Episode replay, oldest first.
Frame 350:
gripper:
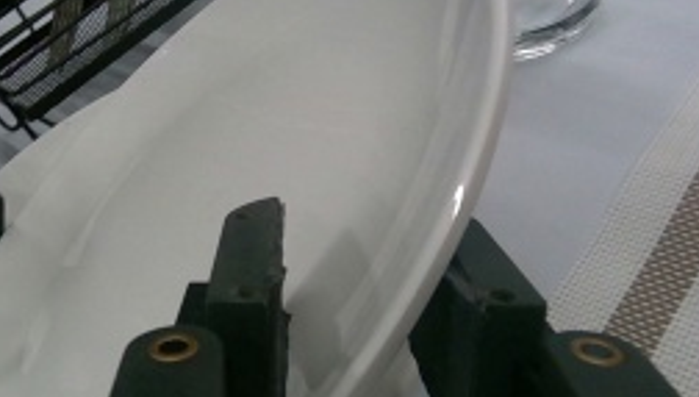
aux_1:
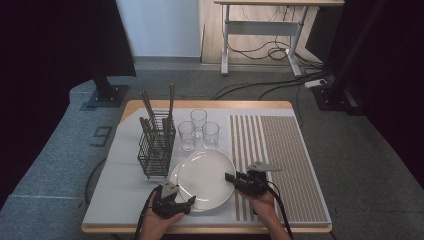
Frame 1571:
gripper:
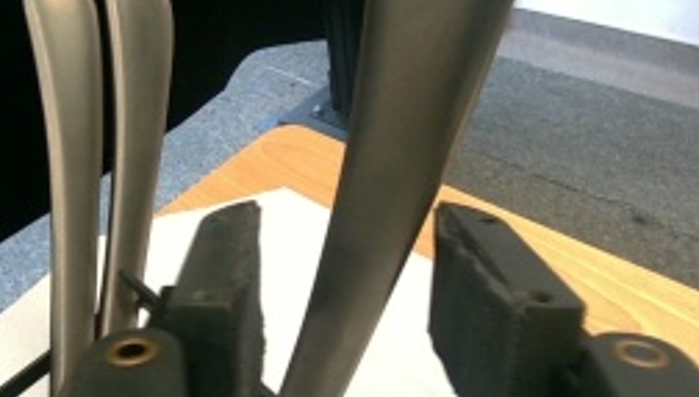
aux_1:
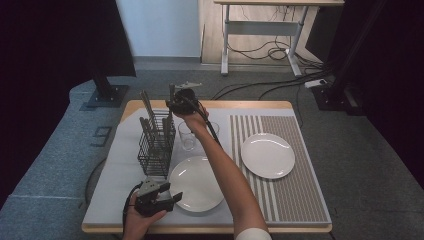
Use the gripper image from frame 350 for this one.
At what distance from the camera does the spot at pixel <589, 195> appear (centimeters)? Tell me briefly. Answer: Roughly 18.1 cm.
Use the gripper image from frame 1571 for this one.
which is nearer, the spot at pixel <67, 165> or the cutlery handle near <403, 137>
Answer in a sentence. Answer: It's the cutlery handle near <403, 137>.
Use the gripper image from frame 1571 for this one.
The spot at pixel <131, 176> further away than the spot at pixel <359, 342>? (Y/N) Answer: Y.
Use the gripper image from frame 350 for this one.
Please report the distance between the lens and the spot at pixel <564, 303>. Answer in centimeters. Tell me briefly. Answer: Around 15.8 cm.
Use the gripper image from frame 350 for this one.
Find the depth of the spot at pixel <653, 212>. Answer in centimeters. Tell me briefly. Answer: 16.9 cm from the camera.
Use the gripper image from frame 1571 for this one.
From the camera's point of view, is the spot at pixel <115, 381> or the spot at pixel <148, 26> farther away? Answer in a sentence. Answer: The spot at pixel <148, 26>, it's more distant.
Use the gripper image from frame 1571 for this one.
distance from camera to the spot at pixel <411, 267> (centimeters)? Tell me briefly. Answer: About 33.6 cm from the camera.
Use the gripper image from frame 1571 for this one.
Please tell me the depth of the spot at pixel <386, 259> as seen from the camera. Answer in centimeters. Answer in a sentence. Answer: It's about 7.7 cm away.
